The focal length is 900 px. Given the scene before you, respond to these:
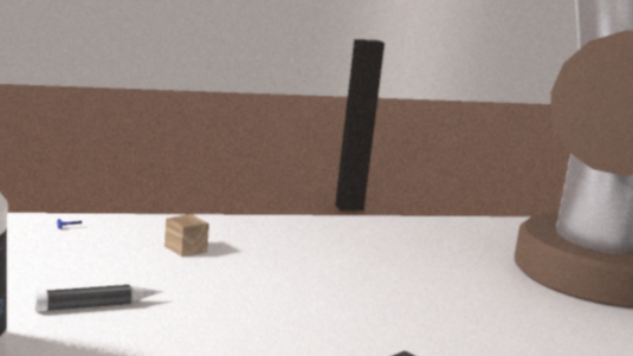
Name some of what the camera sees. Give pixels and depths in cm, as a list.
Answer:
- block (186, 234): 72.7 cm
- marker (89, 297): 61.1 cm

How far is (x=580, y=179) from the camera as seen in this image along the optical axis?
2.468 ft

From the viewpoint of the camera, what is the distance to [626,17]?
0.71 metres

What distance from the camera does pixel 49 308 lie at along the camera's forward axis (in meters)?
0.60

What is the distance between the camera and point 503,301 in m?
0.72

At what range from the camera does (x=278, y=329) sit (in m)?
0.62

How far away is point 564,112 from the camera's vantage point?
2.370 feet

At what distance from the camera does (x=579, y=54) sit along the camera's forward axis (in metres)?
0.71

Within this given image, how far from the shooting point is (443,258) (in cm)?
79.6
